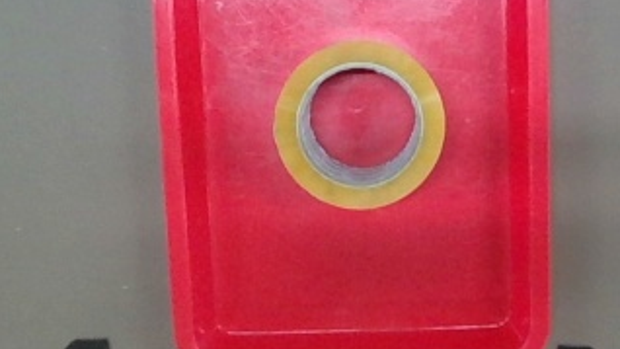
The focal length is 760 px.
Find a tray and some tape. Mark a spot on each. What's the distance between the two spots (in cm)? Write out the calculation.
Tray: pixel (199, 223), depth ~ 53.8 cm
Tape: pixel (359, 123), depth ~ 54.5 cm
Difference in the image plane ~ 13.4 cm
Depth difference = 54.5 - 53.8 = 0.7 cm
Straight-line distance = sqrt(difference in the image plane**2 + depth difference**2) = sqrt(13.4**2 + 0.7**2) = 13.4 cm
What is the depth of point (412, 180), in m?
0.501
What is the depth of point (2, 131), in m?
0.546
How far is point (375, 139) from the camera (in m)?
0.546
